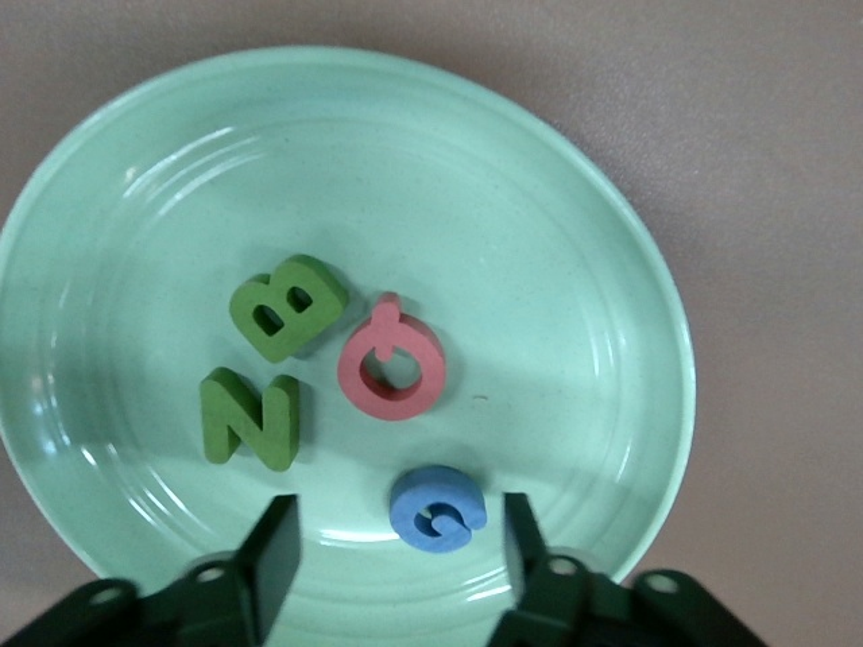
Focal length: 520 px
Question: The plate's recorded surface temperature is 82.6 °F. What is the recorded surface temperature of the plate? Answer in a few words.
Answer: 82.6 °F

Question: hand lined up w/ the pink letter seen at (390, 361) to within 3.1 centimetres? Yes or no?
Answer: no

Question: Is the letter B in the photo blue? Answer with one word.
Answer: No

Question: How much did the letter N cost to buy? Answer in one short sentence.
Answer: The photo can't tell us how much the letter N cost.

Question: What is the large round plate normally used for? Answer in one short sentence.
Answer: It is normally used for serving or holding food.

